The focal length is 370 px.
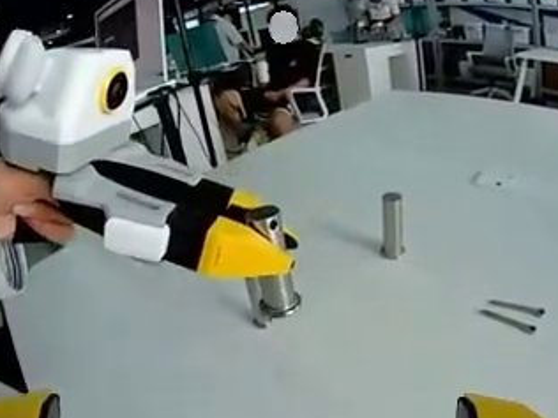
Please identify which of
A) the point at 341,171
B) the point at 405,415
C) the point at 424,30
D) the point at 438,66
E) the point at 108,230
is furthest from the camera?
the point at 438,66

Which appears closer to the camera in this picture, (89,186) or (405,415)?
(89,186)

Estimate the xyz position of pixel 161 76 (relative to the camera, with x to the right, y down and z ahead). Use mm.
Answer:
(-219, -258, 667)

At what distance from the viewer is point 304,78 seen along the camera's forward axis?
232.2 centimetres

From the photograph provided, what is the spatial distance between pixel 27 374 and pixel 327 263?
32.5 centimetres

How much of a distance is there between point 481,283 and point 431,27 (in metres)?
4.284

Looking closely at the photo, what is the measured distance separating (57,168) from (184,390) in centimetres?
18.9

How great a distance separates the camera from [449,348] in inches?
9.88

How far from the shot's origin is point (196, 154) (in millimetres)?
2074

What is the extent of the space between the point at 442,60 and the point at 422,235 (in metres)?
4.990

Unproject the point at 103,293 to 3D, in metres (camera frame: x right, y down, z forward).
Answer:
(-0.201, 0.096, 0.392)

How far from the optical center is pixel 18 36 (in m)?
0.144

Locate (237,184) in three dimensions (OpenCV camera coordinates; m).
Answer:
(-0.067, -0.041, 0.614)

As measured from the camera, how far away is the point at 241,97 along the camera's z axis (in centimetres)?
241.6

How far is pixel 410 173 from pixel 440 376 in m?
0.364

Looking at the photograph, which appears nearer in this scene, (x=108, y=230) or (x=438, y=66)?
(x=108, y=230)

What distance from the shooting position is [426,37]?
144.50 inches

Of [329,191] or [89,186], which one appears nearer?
[89,186]

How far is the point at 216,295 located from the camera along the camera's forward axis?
1.179ft

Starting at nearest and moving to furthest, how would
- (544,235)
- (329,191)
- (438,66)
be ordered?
(544,235) → (329,191) → (438,66)

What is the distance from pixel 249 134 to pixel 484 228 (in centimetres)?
208.1

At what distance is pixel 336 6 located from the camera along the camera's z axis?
5.136m

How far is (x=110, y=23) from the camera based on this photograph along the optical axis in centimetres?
77.5
